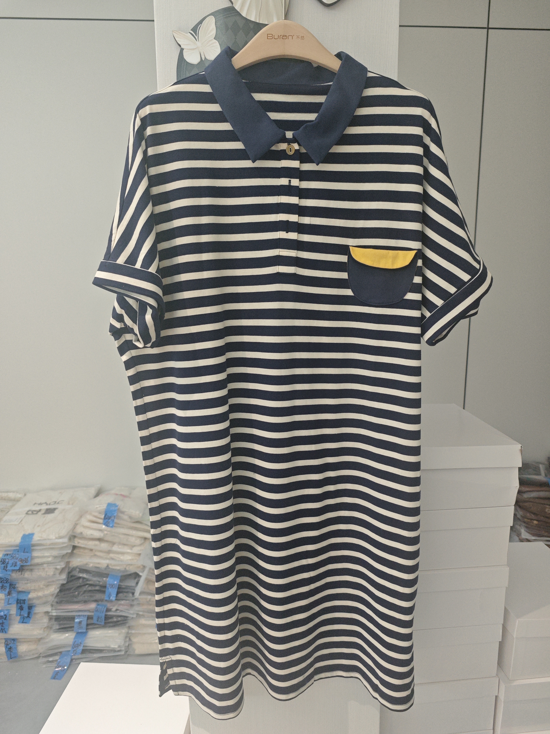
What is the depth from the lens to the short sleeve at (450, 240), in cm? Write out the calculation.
Opposite edges: (433, 109), (430, 345)
Physical size parallel to the image plane ~ 36.1 cm
Apparent size = sqrt((433 - 430)**2 + (345 - 109)**2) = 236 px
Focal length ~ 490 px
Distance = focal length * physical size / apparent size = 490 * 36.1 / 236 = 75.0 cm
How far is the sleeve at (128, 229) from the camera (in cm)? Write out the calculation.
Opposite edges: (132, 121), (159, 337)
Physical size parallel to the image plane ~ 33.2 cm
Apparent size = sqrt((159 - 132)**2 + (337 - 121)**2) = 218 px
Distance = focal length * physical size / apparent size = 490 * 33.2 / 218 = 74.6 cm
